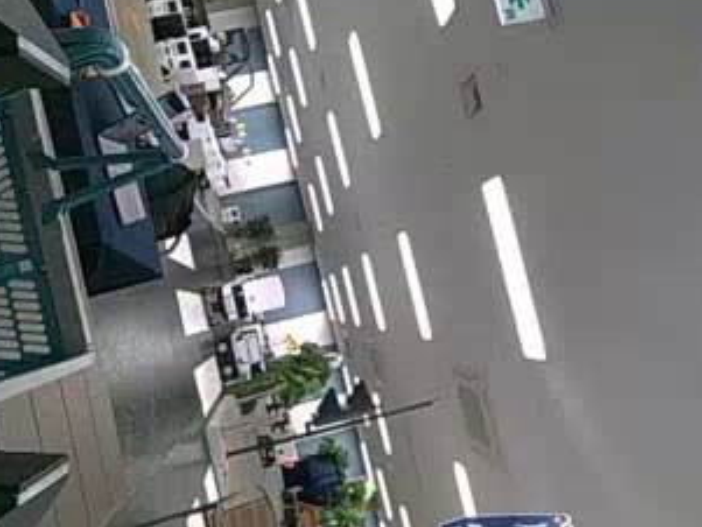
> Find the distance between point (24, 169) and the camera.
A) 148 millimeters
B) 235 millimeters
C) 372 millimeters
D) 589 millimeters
C)
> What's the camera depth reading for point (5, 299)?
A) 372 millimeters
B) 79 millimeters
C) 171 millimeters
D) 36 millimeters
A)
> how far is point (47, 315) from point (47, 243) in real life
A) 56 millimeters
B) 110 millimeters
A)
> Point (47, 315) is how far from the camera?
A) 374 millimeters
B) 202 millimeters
A)
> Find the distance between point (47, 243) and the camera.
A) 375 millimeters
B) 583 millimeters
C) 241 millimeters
A)
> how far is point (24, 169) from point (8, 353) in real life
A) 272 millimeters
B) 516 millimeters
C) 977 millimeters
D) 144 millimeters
D)
